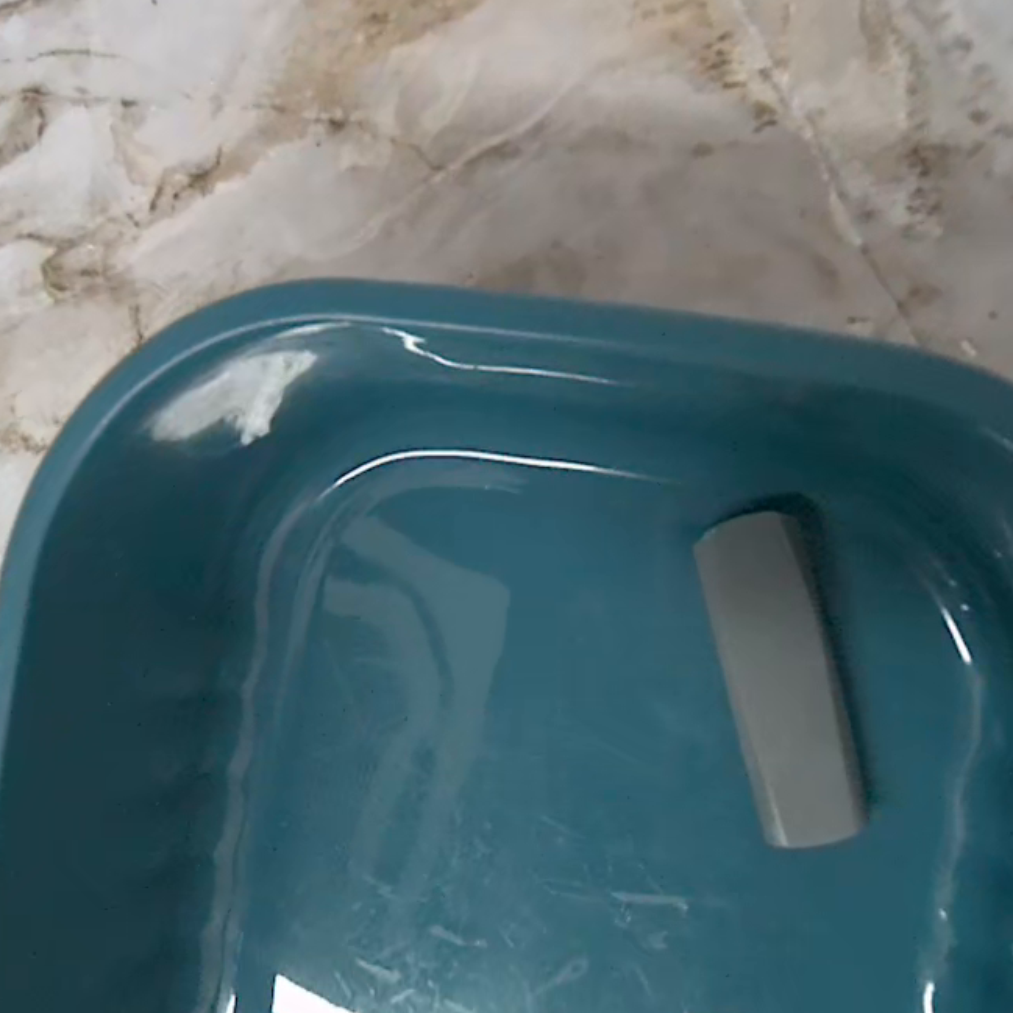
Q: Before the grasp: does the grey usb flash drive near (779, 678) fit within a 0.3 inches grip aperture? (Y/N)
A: N
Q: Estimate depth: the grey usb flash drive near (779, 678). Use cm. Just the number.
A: 18.3
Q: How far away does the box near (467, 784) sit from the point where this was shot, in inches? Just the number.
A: 7.8
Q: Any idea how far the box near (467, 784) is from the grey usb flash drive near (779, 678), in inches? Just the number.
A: 2.4
